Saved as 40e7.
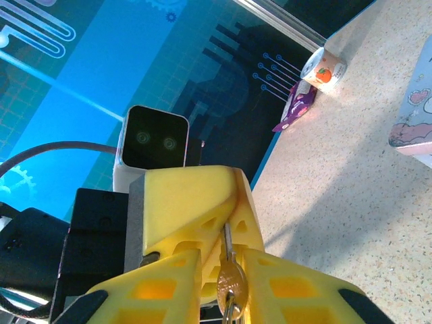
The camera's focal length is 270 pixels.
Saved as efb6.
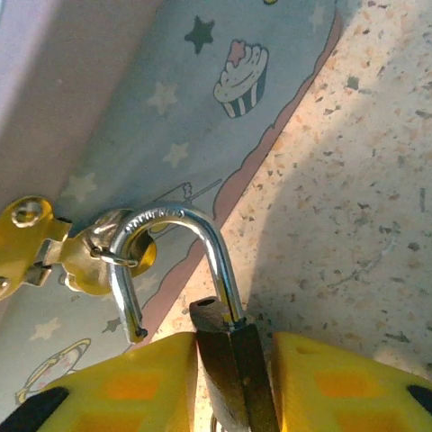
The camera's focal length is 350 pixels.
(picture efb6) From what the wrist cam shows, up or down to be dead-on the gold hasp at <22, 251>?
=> up
